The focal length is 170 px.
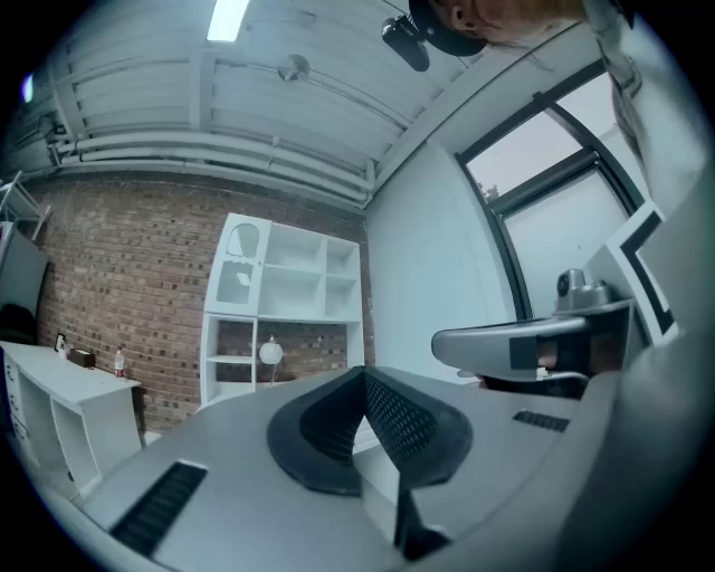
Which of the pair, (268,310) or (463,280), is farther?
(268,310)

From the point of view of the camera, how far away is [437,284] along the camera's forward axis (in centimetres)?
107.0

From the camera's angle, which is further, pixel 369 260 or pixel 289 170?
pixel 369 260

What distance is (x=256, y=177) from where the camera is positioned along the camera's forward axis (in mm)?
1260

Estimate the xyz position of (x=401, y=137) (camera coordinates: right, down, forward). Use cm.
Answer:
(40.3, -140.4, 132.1)

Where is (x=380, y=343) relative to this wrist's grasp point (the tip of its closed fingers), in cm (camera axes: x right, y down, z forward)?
(17.6, 50.4, 136.2)

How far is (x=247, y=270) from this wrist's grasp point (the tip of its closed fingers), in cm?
104.7

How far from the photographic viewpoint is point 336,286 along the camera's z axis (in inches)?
56.11

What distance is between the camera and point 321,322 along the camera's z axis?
1.146 m

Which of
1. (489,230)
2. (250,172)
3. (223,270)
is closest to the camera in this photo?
(223,270)

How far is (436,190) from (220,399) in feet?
6.556

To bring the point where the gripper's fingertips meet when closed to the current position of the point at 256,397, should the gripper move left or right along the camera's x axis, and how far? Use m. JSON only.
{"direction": "left", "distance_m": 0.057}

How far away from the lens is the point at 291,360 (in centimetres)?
114.6

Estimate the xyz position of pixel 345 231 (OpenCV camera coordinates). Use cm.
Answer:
(-15.5, -54.5, 177.5)

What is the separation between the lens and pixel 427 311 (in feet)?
3.639

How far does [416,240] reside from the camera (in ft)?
4.194

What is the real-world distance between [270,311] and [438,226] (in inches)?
52.97

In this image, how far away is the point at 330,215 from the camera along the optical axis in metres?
1.736

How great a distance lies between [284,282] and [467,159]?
1.886 m

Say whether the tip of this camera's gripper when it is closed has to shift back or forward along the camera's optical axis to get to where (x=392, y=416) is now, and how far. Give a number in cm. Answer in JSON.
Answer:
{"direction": "back", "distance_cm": 3.6}

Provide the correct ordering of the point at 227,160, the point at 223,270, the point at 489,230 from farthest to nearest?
the point at 227,160, the point at 489,230, the point at 223,270

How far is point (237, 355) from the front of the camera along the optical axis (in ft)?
3.163

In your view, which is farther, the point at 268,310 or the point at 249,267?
the point at 268,310

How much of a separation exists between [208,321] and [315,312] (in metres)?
0.677

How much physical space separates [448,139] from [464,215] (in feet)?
2.861

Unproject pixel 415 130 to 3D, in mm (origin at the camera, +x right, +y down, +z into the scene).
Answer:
(500, -1390, 1189)

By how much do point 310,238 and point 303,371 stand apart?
3.364 feet
